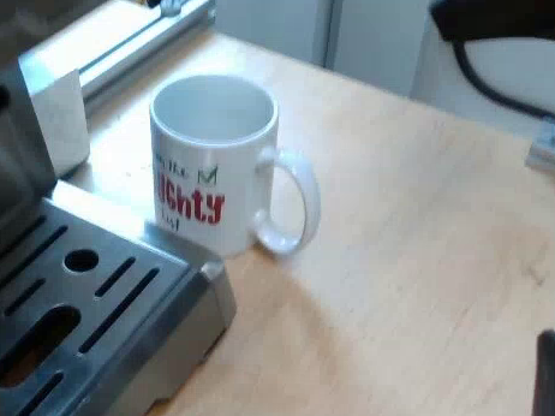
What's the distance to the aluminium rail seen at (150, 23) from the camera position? 66 cm
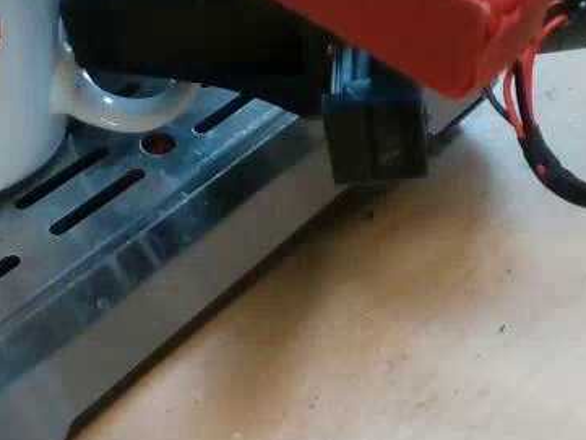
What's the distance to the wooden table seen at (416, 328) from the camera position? 34 cm
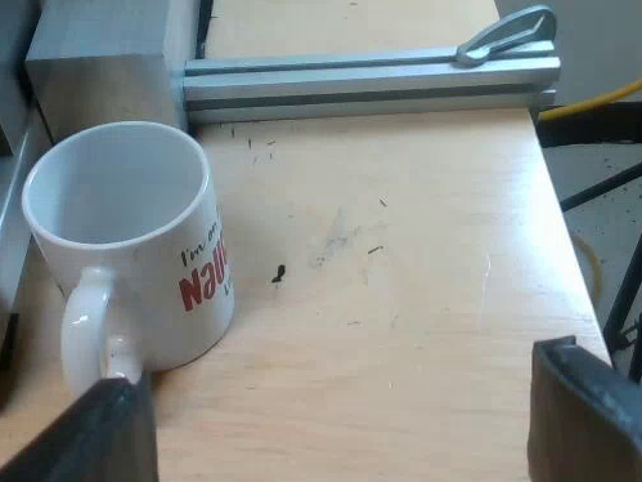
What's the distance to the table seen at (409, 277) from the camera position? 43 cm
